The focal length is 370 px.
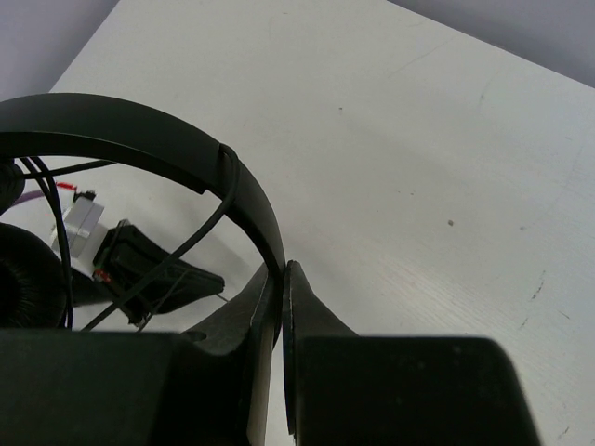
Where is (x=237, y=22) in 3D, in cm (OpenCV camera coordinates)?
(-9.7, -33.0, 57.9)

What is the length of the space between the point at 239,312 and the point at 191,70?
58.9 centimetres

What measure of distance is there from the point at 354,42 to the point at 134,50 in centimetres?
39.2

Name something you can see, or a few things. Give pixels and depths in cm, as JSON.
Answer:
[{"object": "headband", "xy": [139, 139], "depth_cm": 8.9}]

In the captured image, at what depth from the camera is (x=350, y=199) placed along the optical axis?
0.460 m

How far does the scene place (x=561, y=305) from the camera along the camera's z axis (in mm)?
369

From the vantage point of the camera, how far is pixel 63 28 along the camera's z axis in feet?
2.177

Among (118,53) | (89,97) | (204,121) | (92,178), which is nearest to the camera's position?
(89,97)

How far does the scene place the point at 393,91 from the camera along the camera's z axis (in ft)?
1.557

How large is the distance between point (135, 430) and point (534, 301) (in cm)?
43.9

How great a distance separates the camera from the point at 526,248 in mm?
390

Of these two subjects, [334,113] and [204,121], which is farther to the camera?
[204,121]

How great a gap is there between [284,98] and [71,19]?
46.9cm

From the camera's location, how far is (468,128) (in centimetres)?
43.6

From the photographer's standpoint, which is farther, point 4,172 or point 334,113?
point 334,113

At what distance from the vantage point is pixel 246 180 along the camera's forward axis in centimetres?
11.3

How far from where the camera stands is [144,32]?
0.638 meters

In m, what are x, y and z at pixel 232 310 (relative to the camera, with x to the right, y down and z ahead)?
(-0.016, 0.021, 0.092)
